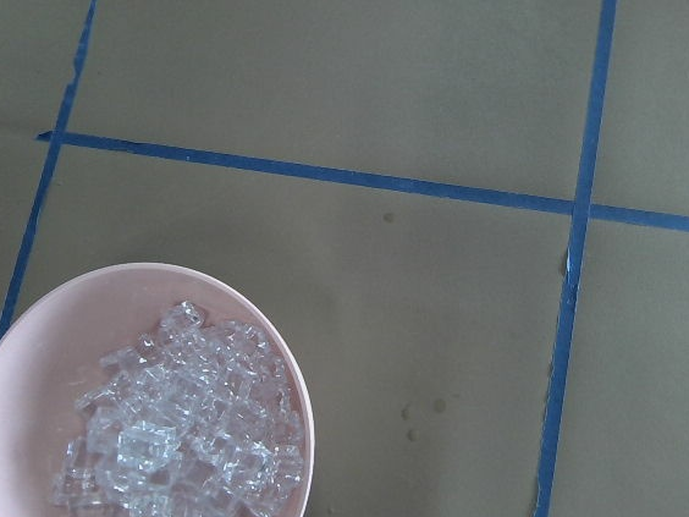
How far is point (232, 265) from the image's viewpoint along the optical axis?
41.9 cm

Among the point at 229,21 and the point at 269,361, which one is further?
the point at 229,21

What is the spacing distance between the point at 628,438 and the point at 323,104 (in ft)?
1.030

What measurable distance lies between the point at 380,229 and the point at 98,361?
213 millimetres

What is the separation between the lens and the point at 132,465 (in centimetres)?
34.3

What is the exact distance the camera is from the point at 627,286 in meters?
0.372

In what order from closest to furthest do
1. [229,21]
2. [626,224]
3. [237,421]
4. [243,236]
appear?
1. [237,421]
2. [626,224]
3. [243,236]
4. [229,21]

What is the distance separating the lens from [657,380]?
0.359 meters

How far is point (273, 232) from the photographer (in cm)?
41.8

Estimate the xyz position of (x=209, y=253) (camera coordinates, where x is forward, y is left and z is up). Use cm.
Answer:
(42.3, 10.0, 0.4)

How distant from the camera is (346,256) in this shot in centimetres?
40.6

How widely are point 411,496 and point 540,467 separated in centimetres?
8.6

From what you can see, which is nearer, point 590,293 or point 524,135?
point 590,293

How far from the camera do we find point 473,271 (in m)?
0.390

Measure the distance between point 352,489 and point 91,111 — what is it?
352 mm

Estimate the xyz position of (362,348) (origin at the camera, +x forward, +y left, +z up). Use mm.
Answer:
(393, -12, -63)

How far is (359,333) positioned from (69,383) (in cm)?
19.7

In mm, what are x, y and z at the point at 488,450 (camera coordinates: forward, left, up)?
(368, -94, -126)

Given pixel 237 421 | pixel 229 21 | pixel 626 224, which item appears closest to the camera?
pixel 237 421

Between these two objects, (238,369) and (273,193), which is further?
(273,193)

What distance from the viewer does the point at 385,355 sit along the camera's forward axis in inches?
15.33

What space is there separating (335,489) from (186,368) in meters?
0.128

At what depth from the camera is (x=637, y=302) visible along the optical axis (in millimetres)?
369
